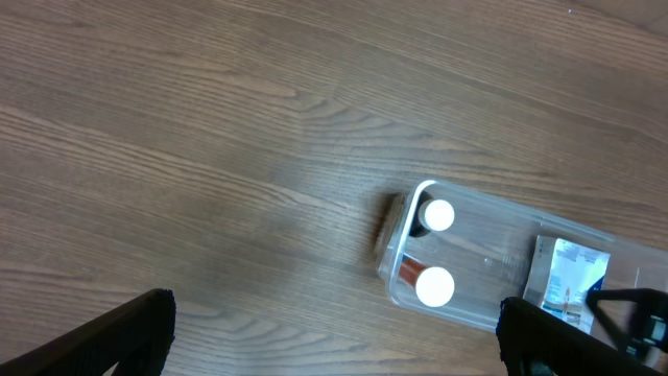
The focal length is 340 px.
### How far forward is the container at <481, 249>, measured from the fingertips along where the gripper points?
Approximately 0.298 meters.

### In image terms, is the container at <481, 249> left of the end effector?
No

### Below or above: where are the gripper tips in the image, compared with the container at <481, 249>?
Below.

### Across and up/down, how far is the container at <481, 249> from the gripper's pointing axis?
Right: 0.193 meters, then down: 0.196 meters.

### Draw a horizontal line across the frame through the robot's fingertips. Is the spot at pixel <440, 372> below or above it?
Below.

